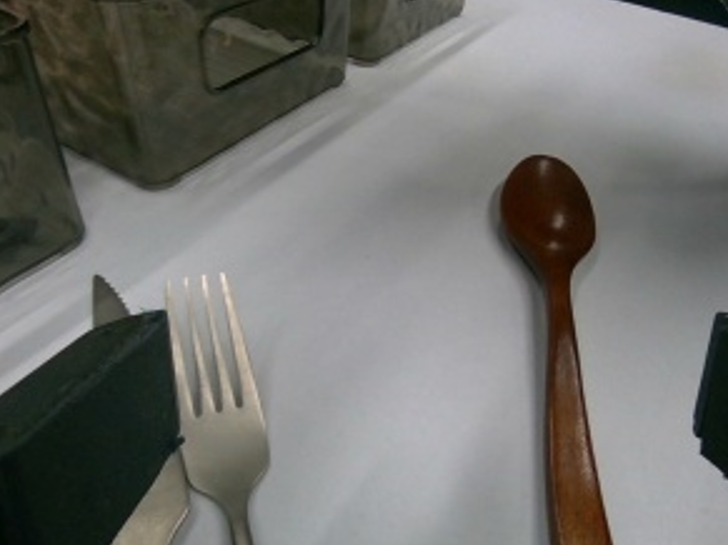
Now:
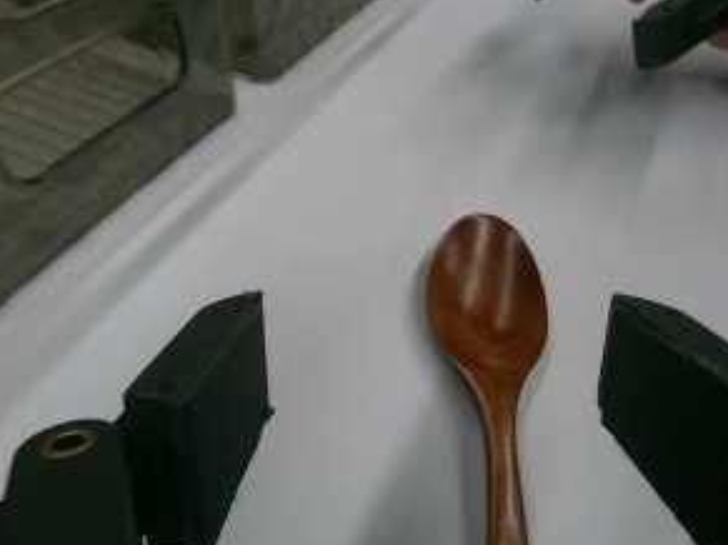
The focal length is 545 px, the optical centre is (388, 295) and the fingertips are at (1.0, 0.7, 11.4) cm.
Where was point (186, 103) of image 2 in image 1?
[315, 64]
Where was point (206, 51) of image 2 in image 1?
[334, 26]
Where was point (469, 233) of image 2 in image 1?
[533, 168]
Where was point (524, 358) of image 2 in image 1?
[576, 246]
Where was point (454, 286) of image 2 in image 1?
[522, 198]
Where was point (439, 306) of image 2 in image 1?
[510, 211]
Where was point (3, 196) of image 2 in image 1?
[200, 96]
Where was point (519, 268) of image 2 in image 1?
[572, 190]
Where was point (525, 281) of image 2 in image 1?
[577, 199]
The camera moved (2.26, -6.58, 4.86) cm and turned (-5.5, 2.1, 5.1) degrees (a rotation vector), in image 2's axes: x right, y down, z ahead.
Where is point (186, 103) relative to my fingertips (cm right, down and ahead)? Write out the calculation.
In image 1: (315, 64)
Lens distortion: small
Corrected for the turn = (315, 64) rotated by (5.5, -2.1, -5.1) degrees = (267, 7)
Shift in y = 7 - 103 = -96 px
Pixels from centre = 7 - 295 = -288 px
Depth = (focal length * move down - pixels from centre * move ahead) / shift = (545 * (-6.58) - (-288) * 4.86) / (-96) = (-3586.1 - (-1399.68)) / (-96) = -2186.42 / (-96) = 22.8 cm
Right of the camera = (x - centre x) * depth / focal length = (186 - 388) * 22.8 / 545 = -8.5 cm
Down from the camera = (y - centre y) * depth / focal length = (103 - 295) * 22.8 / 545 = -8.0 cm
From the fingertips = (right, down, depth) - fingertips = (-8.5, -8.0, 22.8) - (1.0, 0.7, 11.4) = (-9.5, -8.7, 11.4) cm
Between the fingers? no
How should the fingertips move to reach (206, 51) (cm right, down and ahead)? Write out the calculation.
In image 1: (334, 26)
Lens distortion: small
Corrected for the turn = (334, 26) rotated by (5.5, -2.1, -5.1) degrees = (283, -37)
Shift in y = -37 - 51 = -88 px
Pixels from centre = -37 - 295 = -332 px
Depth = (focal length * move down - pixels from centre * move ahead) / shift = (545 * (-6.58) - (-332) * 4.86) / (-88) = (-3586.1 - (-1613.52)) / (-88) = -1972.58 / (-88) = 22.4 cm
Right of the camera: about -7.6 cm
Down from the camera: about -10.2 cm
From the fingertips = (right, down, depth) - fingertips = (-7.6, -10.2, 22.4) - (1.0, 0.7, 11.4) = (-8.6, -10.9, 11.0) cm
Between the fingers? no
